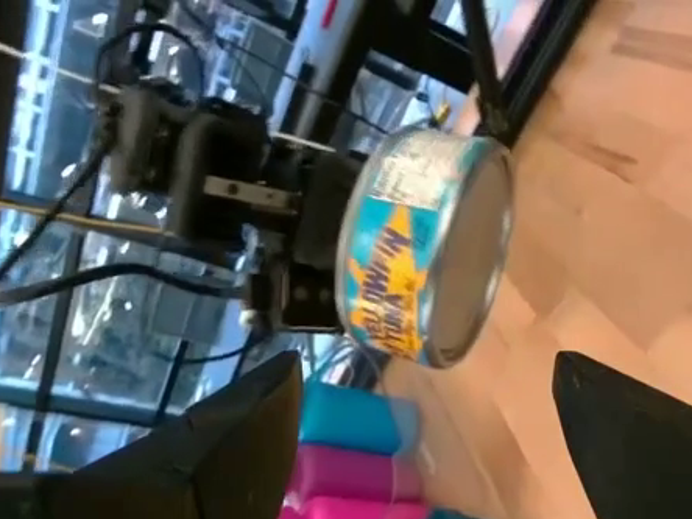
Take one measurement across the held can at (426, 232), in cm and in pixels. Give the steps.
Physical span ≈ 7.3 cm
Edges: (391, 352), (456, 132)
Apparent span = sqrt((456 - 391)^2 + (352 - 132)^2) = 229 px
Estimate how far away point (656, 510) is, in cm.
7.3
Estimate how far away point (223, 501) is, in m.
0.067
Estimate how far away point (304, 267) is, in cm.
28.2
